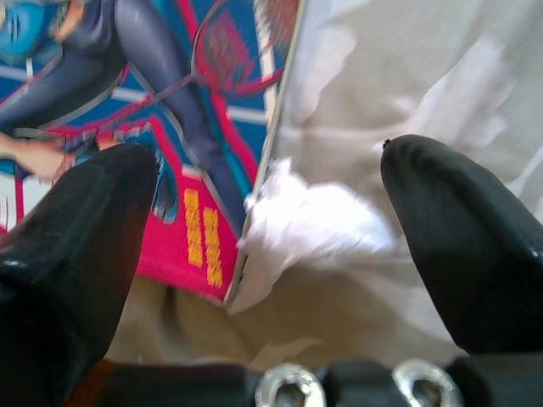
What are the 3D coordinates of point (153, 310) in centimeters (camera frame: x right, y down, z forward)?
(-5.2, 5.0, 15.2)

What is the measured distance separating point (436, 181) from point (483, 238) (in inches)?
0.64

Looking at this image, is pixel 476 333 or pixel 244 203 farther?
pixel 244 203

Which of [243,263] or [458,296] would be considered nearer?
[458,296]

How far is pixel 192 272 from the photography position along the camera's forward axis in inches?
5.29

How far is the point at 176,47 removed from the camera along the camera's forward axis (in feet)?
0.449

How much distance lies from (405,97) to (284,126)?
4.9 cm

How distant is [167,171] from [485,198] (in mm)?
111

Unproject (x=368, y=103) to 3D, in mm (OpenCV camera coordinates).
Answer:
(39, -38, 136)

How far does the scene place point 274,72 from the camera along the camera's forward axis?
5.10 inches

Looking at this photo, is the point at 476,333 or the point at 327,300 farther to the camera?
the point at 327,300

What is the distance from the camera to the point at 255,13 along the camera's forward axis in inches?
5.12

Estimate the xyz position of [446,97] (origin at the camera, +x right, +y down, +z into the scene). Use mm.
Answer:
(69, -40, 132)

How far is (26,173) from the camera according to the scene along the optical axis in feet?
0.486

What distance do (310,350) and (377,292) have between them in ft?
0.127

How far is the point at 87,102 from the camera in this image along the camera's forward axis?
5.68 inches

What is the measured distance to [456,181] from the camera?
0.222 feet

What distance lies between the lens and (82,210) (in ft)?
0.191

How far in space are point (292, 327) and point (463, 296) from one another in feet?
0.290

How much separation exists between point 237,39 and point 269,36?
1.2 cm

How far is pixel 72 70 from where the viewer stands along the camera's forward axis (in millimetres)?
146
